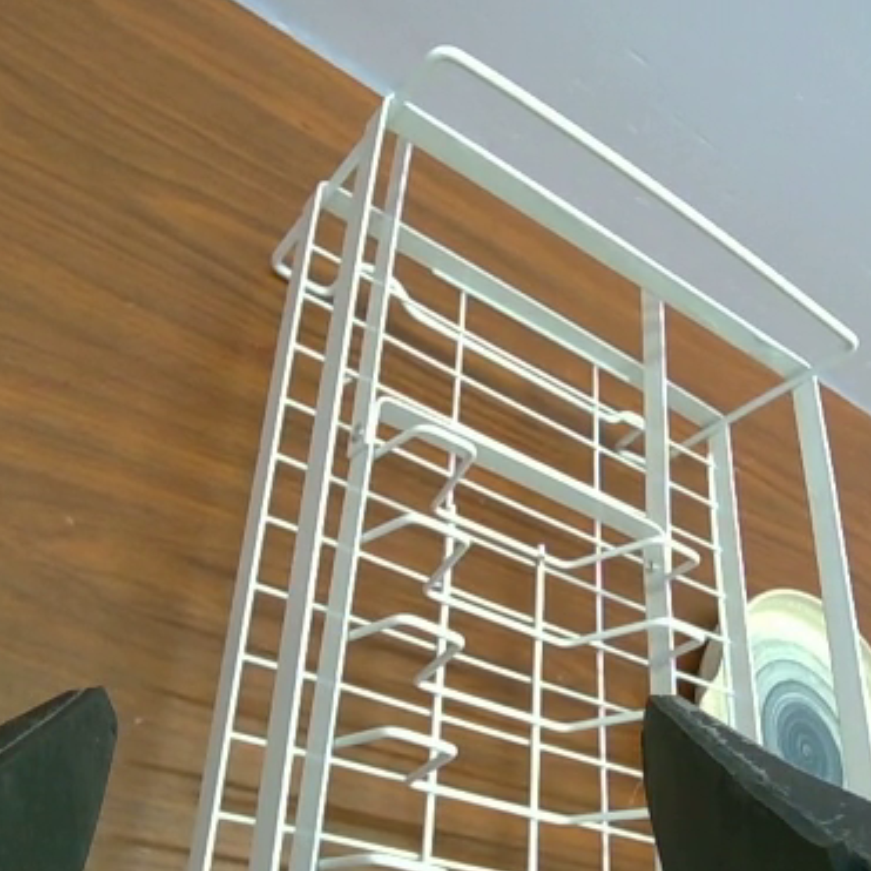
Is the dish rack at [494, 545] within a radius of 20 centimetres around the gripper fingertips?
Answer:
no
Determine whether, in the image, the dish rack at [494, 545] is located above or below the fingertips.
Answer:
above
